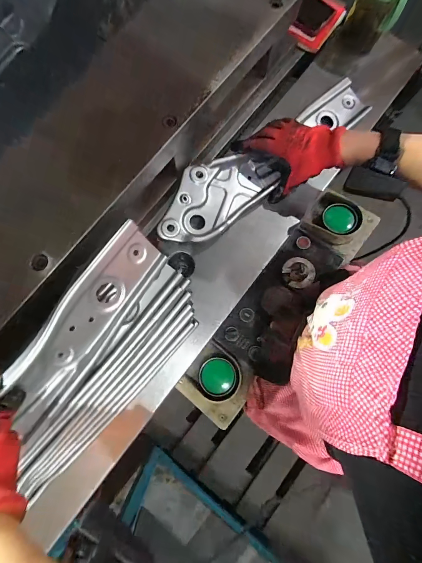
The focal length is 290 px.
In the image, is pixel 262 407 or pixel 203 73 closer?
pixel 203 73

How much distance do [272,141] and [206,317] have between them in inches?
11.55

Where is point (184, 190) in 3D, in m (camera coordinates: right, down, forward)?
(-0.042, -0.145, 0.458)

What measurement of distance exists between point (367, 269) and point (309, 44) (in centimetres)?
54.4

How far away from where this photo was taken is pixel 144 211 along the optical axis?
47.7 centimetres

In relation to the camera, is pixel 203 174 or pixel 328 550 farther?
pixel 328 550

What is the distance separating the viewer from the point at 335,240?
24.97 inches

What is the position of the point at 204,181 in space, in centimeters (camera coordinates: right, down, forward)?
(-1.1, -16.1, 46.4)

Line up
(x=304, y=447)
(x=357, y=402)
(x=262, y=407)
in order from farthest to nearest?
(x=262, y=407) > (x=304, y=447) > (x=357, y=402)

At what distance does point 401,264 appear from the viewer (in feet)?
0.799

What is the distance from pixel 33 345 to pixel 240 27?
0.498 meters

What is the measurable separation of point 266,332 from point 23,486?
44.0 cm

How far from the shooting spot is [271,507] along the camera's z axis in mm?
1308

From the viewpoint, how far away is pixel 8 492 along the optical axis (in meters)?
0.213

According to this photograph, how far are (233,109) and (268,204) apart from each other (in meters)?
0.183

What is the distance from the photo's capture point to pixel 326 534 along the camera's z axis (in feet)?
4.128

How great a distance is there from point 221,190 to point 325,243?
0.295m

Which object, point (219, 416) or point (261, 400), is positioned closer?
point (261, 400)

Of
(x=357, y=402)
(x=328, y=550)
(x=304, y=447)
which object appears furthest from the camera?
(x=328, y=550)

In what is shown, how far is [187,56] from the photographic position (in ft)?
1.373

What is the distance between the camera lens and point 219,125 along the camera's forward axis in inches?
20.10

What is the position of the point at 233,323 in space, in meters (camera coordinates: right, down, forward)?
(0.047, 0.087, 0.592)

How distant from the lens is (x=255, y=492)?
4.341ft
